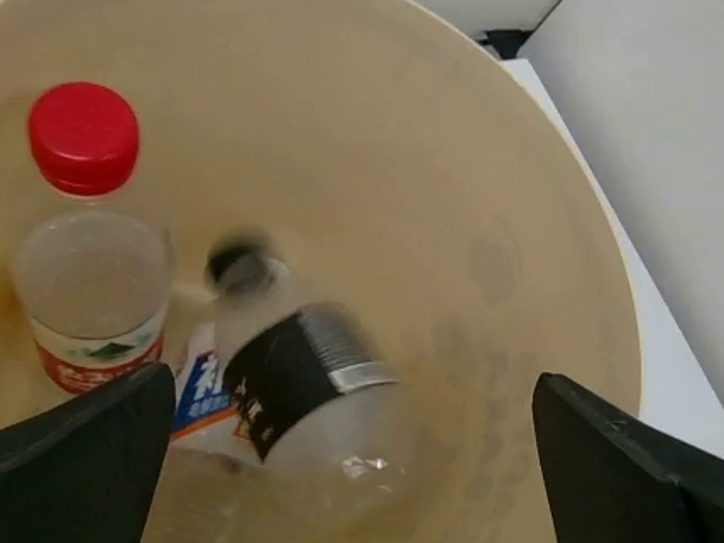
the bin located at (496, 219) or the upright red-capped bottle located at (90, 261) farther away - the bin
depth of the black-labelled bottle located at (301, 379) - 266 mm
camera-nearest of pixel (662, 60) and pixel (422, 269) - pixel (422, 269)
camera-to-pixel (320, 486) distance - 315 mm
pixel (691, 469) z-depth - 86 mm
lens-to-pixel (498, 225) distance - 294 mm
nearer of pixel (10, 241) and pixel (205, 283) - pixel (10, 241)
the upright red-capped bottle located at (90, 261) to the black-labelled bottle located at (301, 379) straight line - 91 mm
